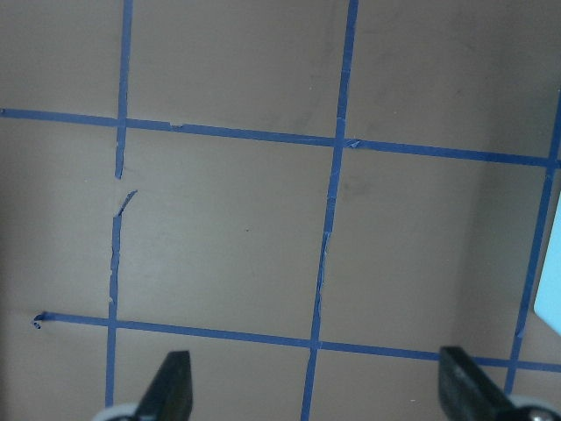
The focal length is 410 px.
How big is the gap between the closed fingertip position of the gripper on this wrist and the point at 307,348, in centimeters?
35.3

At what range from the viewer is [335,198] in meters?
0.468

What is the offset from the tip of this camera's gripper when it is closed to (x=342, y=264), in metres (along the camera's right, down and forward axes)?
(0.056, 0.007, 0.319)

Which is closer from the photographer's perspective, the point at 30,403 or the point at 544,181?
the point at 544,181

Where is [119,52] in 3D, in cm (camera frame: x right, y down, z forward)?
(-18.4, -17.3, 44.9)

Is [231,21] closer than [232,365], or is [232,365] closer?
[231,21]

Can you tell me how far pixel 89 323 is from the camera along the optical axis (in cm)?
49.4

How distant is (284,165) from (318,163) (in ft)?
0.128

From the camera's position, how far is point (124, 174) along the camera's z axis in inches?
18.43

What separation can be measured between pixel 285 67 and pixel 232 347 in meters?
0.337

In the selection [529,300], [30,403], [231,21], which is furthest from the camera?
[30,403]

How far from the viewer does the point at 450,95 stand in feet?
1.476

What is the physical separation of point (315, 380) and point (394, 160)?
0.284 metres

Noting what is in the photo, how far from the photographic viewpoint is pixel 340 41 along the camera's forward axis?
444 mm

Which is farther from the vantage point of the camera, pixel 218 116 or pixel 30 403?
pixel 30 403

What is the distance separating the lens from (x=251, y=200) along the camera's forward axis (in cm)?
47.0

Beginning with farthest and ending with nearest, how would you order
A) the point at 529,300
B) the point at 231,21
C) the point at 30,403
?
the point at 30,403 > the point at 529,300 > the point at 231,21

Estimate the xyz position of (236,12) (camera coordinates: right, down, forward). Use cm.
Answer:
(-5.4, -21.3, 44.1)

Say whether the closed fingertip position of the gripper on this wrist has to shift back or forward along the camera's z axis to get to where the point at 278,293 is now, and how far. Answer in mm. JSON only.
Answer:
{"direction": "forward", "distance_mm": 326}

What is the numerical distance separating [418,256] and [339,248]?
9.3 centimetres

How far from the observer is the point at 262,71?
450mm

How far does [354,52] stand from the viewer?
1.461ft

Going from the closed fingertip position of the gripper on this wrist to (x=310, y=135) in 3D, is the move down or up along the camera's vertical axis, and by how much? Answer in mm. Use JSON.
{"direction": "up", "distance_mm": 142}

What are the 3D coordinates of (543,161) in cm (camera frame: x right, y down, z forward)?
(29.1, -5.2, 45.7)

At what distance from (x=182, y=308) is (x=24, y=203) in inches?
8.74

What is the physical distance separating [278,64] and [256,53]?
27 mm

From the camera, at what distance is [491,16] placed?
0.437m
